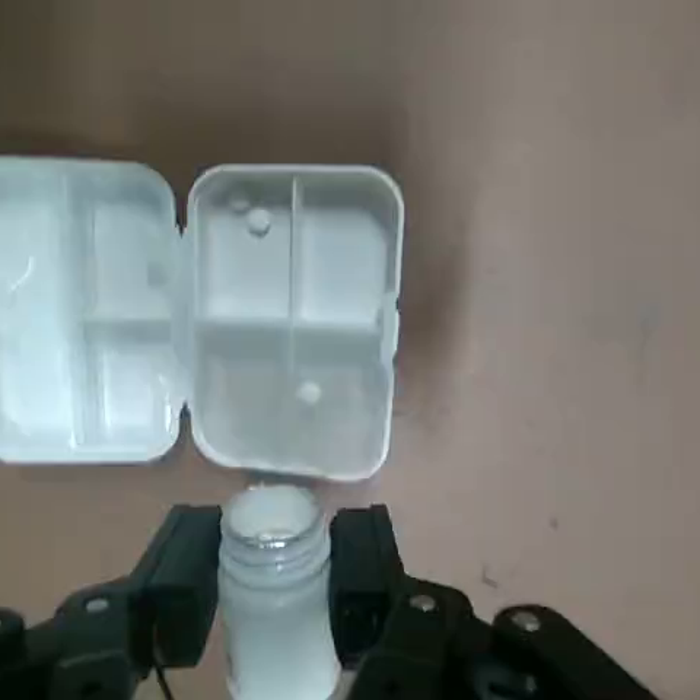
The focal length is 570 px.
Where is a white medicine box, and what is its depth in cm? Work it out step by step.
Pixel: (104, 321)
Edges: (143, 462), (157, 172)
Size in pixels = sqrt((157 - 143)**2 + (462 - 172)**2) = 290 px
Actual size ~ 10.7 cm
Distance from the camera = focal length * actual size / size in pixels = 570 * 10.7 / 290 = 21.0 cm
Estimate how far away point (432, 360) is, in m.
0.219
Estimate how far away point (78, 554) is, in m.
0.250
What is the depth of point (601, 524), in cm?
23.3
